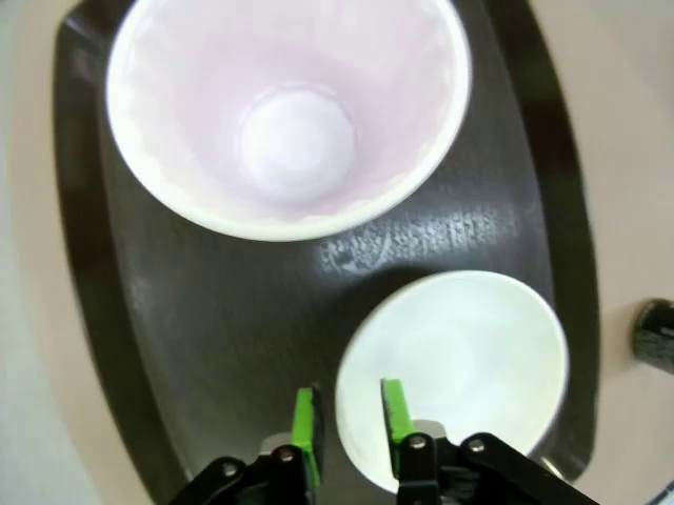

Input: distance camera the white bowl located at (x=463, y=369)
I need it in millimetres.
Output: Estimated at 191 millimeters.
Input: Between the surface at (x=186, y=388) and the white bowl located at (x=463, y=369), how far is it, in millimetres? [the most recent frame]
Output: Roughly 155 millimeters.
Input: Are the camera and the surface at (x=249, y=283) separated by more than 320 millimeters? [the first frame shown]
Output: no
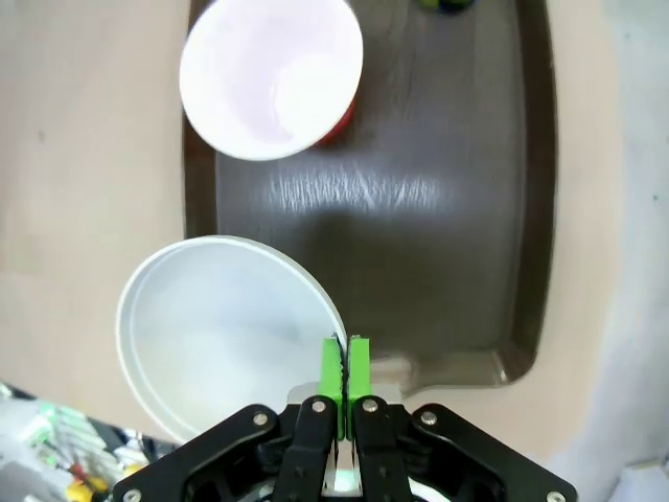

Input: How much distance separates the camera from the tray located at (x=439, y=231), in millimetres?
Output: 284 millimeters.
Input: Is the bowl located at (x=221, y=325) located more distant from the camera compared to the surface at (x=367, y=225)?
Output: no
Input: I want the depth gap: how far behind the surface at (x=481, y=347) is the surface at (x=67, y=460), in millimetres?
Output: Around 309 millimeters deeper.
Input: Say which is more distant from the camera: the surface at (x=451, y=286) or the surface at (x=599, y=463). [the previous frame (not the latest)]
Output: Farther: the surface at (x=599, y=463)
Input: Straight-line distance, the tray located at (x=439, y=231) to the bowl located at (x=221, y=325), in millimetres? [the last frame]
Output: Approximately 182 millimeters.
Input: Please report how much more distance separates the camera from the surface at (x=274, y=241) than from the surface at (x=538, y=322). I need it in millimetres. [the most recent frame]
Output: 44 millimeters behind.
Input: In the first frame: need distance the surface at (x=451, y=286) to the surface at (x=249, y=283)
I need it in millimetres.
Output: Estimated: 103 millimeters.
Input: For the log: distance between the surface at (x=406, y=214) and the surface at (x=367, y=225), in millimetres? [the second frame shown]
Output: About 31 millimeters apart.
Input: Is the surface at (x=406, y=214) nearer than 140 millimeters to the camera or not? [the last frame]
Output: no
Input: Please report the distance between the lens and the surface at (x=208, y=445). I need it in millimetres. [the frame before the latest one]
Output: Estimated at 202 millimeters.
